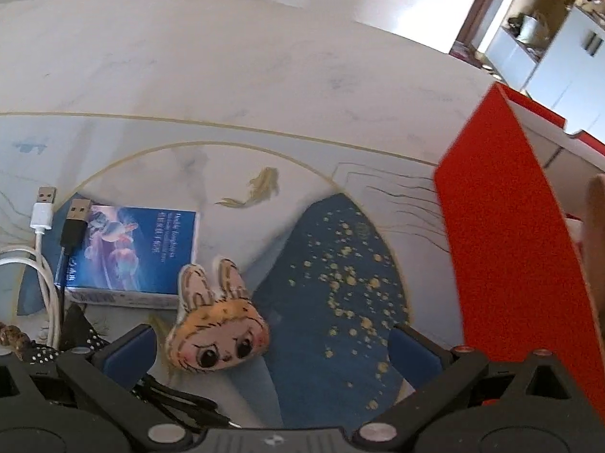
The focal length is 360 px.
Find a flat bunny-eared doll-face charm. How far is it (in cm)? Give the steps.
Location: (216, 325)
Endpoints: (197, 264), (224, 368)
Size in pixels = √((224 − 197)² + (368 − 264)²) = 107 px
Real size ≈ 5.1 cm
Depth = focal length × real size ÷ size in pixels = 360 × 5.1 ÷ 107 = 17.2 cm
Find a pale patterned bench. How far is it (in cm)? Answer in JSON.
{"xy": [228, 66], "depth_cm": 32.5}
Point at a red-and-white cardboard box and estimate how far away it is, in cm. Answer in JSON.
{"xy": [511, 248], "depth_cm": 17.6}
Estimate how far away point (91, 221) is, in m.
0.179
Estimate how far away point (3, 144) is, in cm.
23.1
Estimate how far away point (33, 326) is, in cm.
16.9
